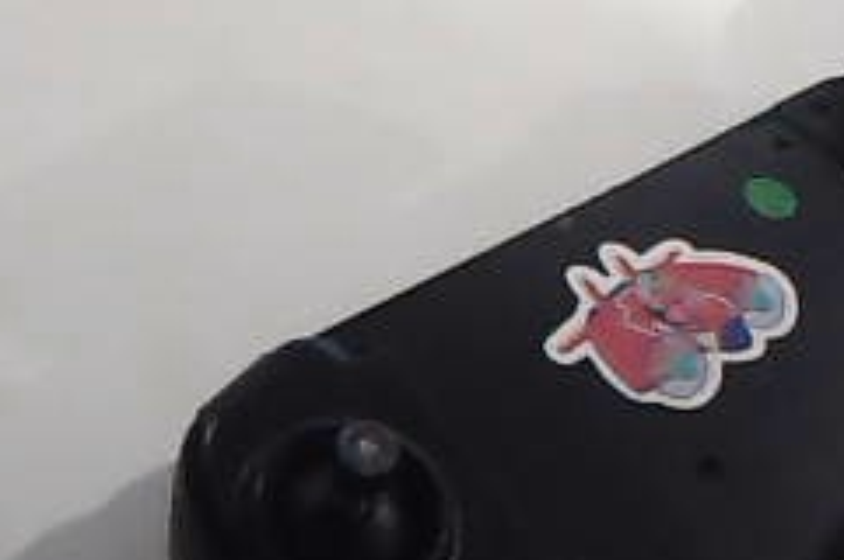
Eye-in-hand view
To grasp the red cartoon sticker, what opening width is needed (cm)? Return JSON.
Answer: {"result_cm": 3.6}
